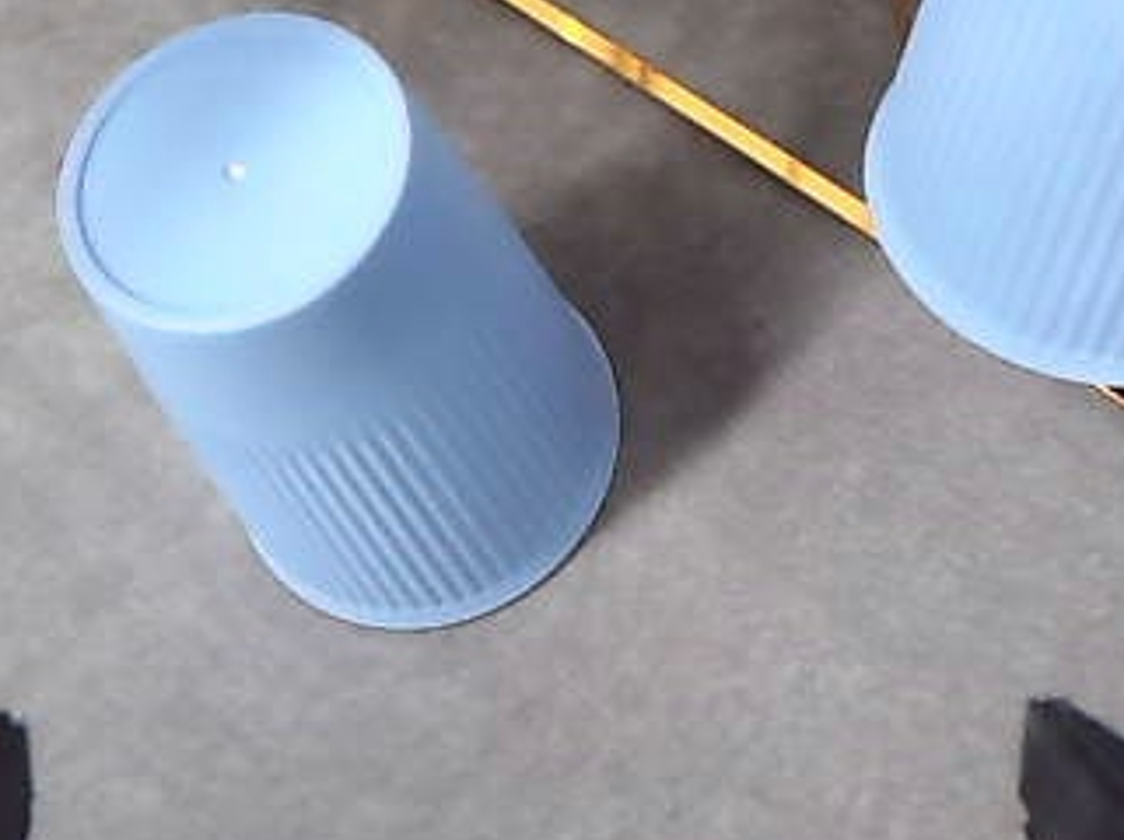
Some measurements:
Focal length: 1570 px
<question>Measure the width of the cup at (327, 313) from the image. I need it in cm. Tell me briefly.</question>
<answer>The span of the cup at (327, 313) from edge to edge is 6.5 centimetres.</answer>
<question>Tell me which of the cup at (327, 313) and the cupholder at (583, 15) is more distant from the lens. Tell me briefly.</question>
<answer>For the cup at (327, 313) versus the cupholder at (583, 15), the deeper object is the cupholder.</answer>
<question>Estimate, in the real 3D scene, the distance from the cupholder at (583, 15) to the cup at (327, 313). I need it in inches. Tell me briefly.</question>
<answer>Taking depth into account, the cupholder at (583, 15) and the cup at (327, 313) are 6.4 inches apart.</answer>
